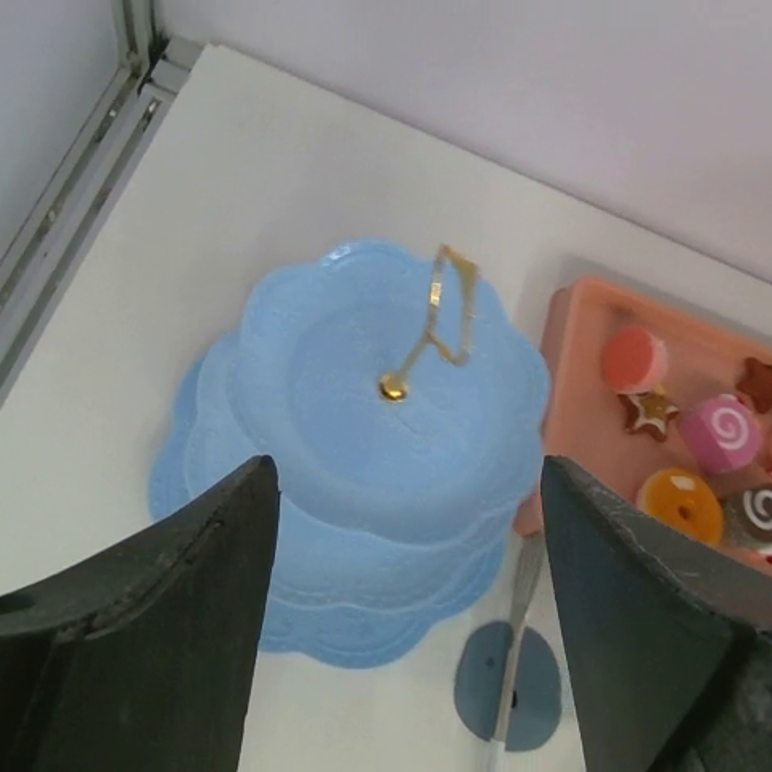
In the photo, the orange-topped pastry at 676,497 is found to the right of the gripper.
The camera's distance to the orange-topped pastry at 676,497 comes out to 53.1 cm.
